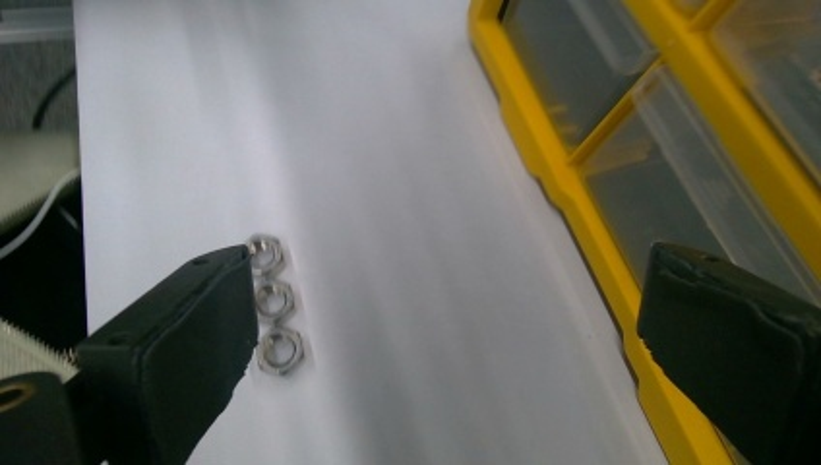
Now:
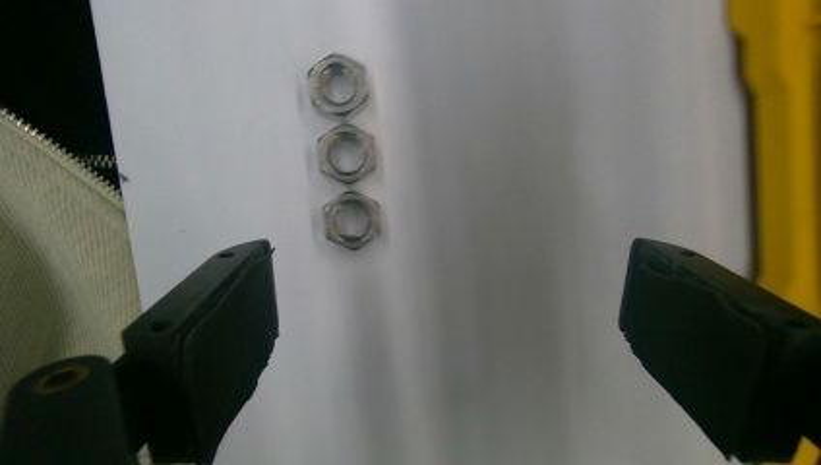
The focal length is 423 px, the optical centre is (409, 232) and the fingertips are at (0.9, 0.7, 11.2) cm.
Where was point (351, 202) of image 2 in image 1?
[277, 336]
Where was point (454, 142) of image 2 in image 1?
[356, 280]
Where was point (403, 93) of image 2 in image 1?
[312, 254]
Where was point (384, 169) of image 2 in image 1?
[304, 309]
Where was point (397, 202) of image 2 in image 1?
[317, 332]
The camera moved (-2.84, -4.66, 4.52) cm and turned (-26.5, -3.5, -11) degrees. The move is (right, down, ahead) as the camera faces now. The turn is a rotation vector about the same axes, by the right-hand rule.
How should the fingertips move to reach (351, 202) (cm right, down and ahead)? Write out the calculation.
Match in image 1: (277, 336)
Lens distortion: small
Corrected for the turn = (277, 336) rotated by (26.5, 3.5, 11) degrees = (306, 113)
Parallax in y = 113 − 202 = -89 px
Pixels from centre = 113 − 232 = -119 px
Depth = (focal length × move down − pixels from centre × move ahead) ÷ parallax = (423 × (-4.66) − (-119) × 4.52) ÷ (-89) = (-1971.18 − (-537.88)) ÷ (-89) = -1433.3 ÷ (-89) = 16.1 cm
Right of the camera = (x − centre x) × depth ÷ focal length = (351 − 409) × 16.1 ÷ 423 = -2.2 cm
Down from the camera = (y − centre y) × depth ÷ focal length = (202 − 232) × 16.1 ÷ 423 = -1.1 cm
From the fingertips = (right, down, depth) − fingertips = (-2.2, -1.1, 16.1) − (0.9, 0.7, 11.2) = (-3.1, -1.8, 4.9) cm
Between the fingers? no
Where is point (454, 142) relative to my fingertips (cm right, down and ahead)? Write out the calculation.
Match in image 1: (356, 280)
Lens distortion: small
Corrected for the turn = (356, 280) rotated by (26.5, 3.5, 11) degrees = (391, 70)
Parallax in y = 70 − 142 = -72 px
Pixels from centre = 70 − 232 = -162 px
Depth = (focal length × move down − pixels from centre × move ahead) ÷ parallax = (423 × (-4.66) − (-162) × 4.52) ÷ (-72) = (-1971.18 − (-732.24)) ÷ (-72) = -1238.94 ÷ (-72) = 17.2 cm
Right of the camera = (x − centre x) × depth ÷ focal length = (454 − 409) × 17.2 ÷ 423 = 1.8 cm
Down from the camera = (y − centre y) × depth ÷ focal length = (142 − 232) × 17.2 ÷ 423 = -3.7 cm
From the fingertips = (right, down, depth) − fingertips = (1.8, -3.7, 17.2) − (0.9, 0.7, 11.2) = (0.9, -4.4, 6.0) cm
Between the fingers? no
